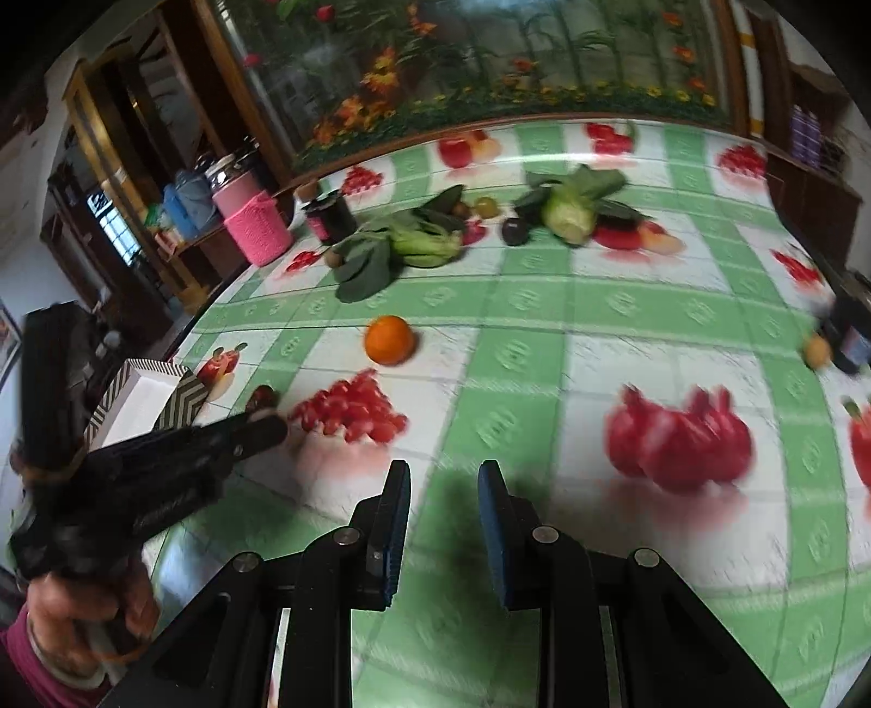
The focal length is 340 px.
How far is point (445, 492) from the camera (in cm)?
15.8
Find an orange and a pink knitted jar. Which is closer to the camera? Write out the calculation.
Orange: pixel (388, 340), depth ≈ 20.6 cm
Pink knitted jar: pixel (258, 230), depth ≈ 40.2 cm
Compare the depths: 20.6 < 40.2
Answer: orange
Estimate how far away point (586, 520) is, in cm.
13.0
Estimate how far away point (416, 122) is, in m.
0.92
